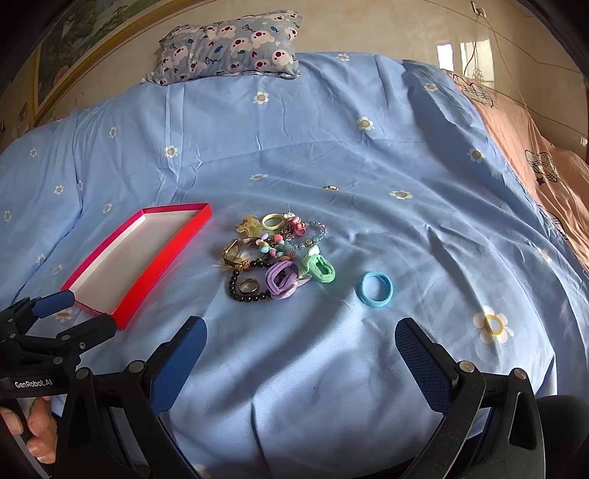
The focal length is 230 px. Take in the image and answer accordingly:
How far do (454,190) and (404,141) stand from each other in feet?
0.68

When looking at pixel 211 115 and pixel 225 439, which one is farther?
pixel 211 115

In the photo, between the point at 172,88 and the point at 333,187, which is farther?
the point at 172,88

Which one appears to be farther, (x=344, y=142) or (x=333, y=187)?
(x=344, y=142)

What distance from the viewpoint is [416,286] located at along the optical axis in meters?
0.21

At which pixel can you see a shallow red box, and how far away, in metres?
(127, 306), 0.217 metres

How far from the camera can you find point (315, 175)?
50.6 centimetres

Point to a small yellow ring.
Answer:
(493, 325)

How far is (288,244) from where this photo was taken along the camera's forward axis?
30.0 cm

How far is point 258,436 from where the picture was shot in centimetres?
12.4

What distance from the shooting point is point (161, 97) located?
1.750 feet

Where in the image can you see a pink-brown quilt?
(545, 155)

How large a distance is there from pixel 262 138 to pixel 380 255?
20.46 inches

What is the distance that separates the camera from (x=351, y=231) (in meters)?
0.32

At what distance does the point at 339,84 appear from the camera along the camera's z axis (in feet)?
1.80

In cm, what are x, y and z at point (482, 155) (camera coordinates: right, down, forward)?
(46.5, -24.7, 39.2)

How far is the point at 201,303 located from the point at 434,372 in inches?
8.74

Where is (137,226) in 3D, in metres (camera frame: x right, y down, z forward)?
(-0.382, -0.062, 0.434)

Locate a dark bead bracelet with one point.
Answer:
[246, 298]

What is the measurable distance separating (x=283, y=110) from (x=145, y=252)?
1.773 ft

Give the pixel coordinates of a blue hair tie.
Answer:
[376,289]

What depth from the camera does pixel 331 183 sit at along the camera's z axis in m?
0.47

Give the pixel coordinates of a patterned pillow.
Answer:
(232, 48)
